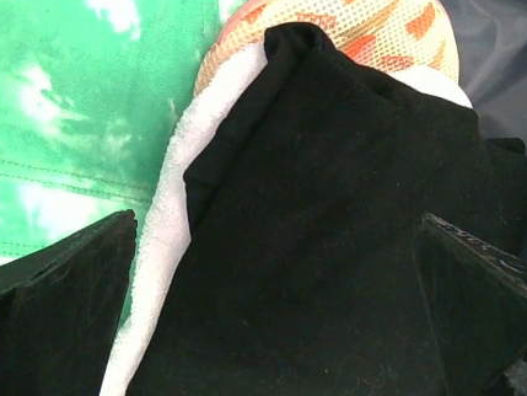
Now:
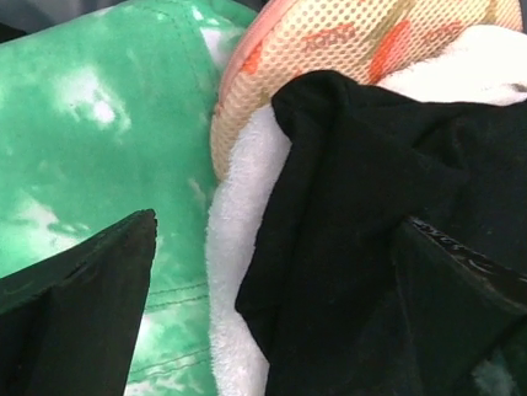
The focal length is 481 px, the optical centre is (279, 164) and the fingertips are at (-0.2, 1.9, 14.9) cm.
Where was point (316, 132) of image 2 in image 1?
[289, 53]
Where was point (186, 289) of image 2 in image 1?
[132, 188]
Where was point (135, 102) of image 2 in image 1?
[149, 23]
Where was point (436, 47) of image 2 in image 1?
[390, 70]
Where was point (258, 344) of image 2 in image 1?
[188, 216]
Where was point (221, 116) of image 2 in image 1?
[215, 50]
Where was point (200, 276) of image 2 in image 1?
[150, 181]
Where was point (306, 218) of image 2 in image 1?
[262, 116]
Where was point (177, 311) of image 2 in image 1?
[118, 204]
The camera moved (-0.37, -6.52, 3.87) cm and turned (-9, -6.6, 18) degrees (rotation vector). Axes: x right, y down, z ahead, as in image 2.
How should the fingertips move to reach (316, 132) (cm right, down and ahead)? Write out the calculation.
In image 1: (289, 53)
Lens distortion: small
Without the rotation = (289, 53) rotated by (9, 6.6, -18) degrees = (297, -36)
Parallax in y = -36 - 132 = -168 px
Pixels from centre = -36 - 164 = -200 px
Depth = (focal length * move down - pixels from centre * move ahead) / parallax = (481 * (-6.52) - (-200) * 3.87) / (-168) = (-3136.12 - (-774)) / (-168) = -2362.12 / (-168) = 14.1 cm
Right of the camera = (x - centre x) * depth / focal length = (316 - 279) * 14.1 / 481 = 1.1 cm
Down from the camera = (y - centre y) * depth / focal length = (132 - 164) * 14.1 / 481 = -0.9 cm
Offset = (right, down, depth) - fingertips = (1.1, -0.9, 14.1) - (-0.2, 1.9, 14.9) = (1.3, -2.8, -0.8) cm
Between the fingers? no
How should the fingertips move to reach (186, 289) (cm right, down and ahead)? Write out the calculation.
In image 1: (132, 188)
Lens distortion: small
Without the rotation = (132, 188) rotated by (9, 6.6, -18) degrees = (193, 148)
Parallax in y = 148 - 289 = -141 px
Pixels from centre = 148 - 164 = -16 px
Depth = (focal length * move down - pixels from centre * move ahead) / parallax = (481 * (-6.52) - (-16) * 3.87) / (-141) = (-3136.12 - (-61.92)) / (-141) = -3074.2 / (-141) = 21.8 cm
Right of the camera = (x - centre x) * depth / focal length = (186 - 279) * 21.8 / 481 = -4.2 cm
Down from the camera = (y - centre y) * depth / focal length = (289 - 164) * 21.8 / 481 = 5.7 cm
Offset = (right, down, depth) - fingertips = (-4.2, 5.7, 21.8) - (-0.2, 1.9, 14.9) = (-4.0, 3.8, 6.9) cm
Between the fingers? no
